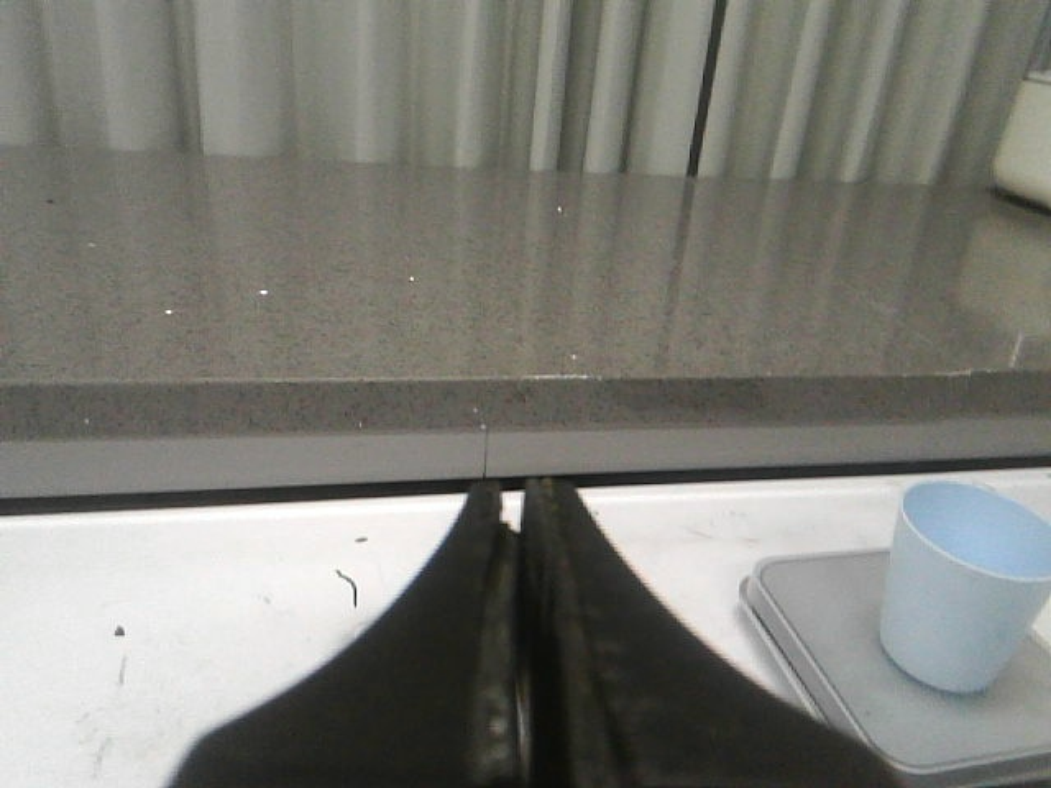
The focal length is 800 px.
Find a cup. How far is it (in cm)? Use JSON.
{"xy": [969, 570], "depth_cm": 36.3}
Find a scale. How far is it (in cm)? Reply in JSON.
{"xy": [812, 606], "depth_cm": 45.2}
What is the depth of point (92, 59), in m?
1.003
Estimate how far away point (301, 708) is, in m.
0.061
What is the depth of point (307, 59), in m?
1.084
